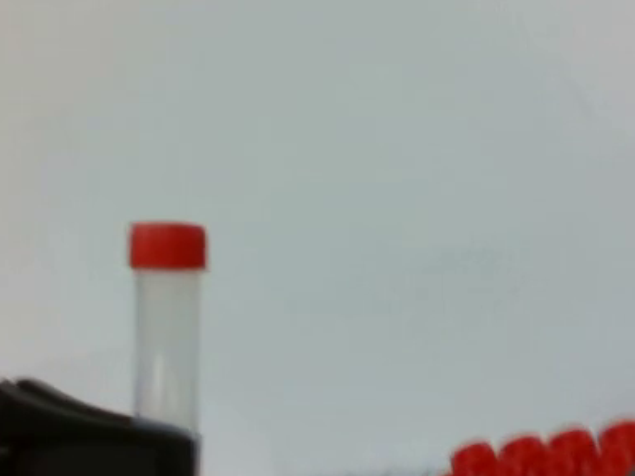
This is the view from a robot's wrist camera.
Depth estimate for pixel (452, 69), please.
Somewhere near 70.1 cm.
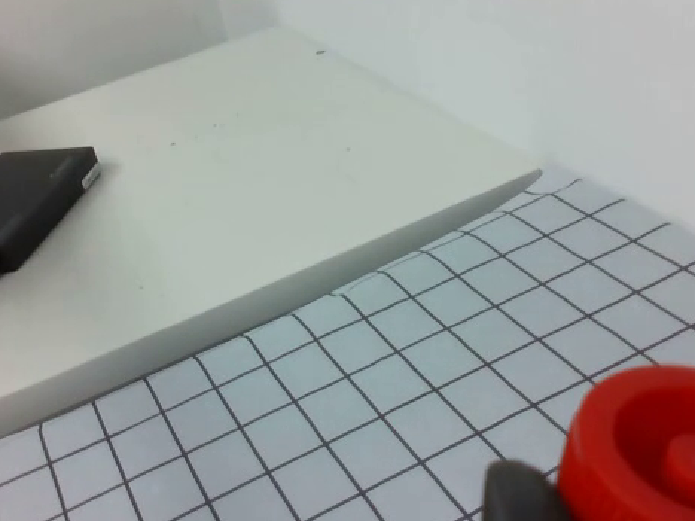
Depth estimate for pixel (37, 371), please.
Somewhere near 63.4 cm.
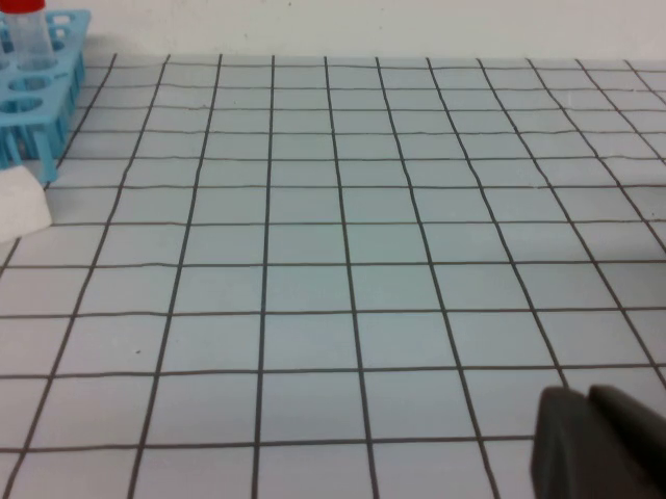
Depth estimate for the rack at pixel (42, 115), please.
Somewhere near 36.2 cm.
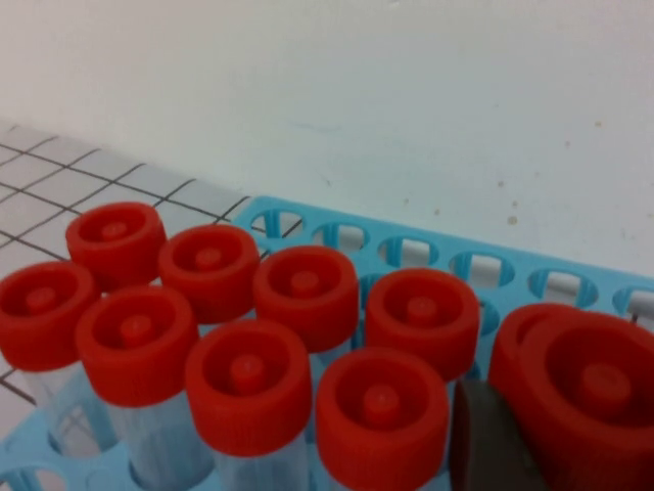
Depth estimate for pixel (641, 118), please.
Somewhere near 22.0 cm.
